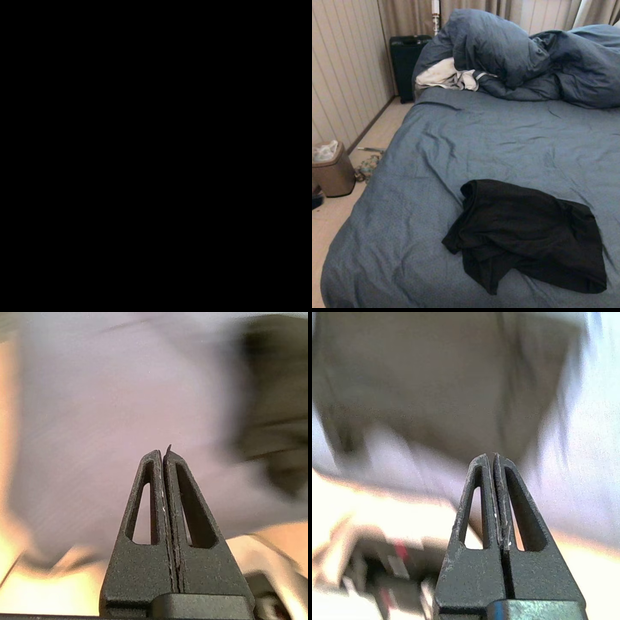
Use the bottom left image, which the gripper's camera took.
1. The spot at <237, 333> — depth?
~432 mm
2. The spot at <142, 438> — depth?
~371 mm
3. The spot at <46, 377> — depth?
~377 mm
4. The spot at <70, 487> — depth?
~352 mm
5. The spot at <267, 354> — depth?
~395 mm
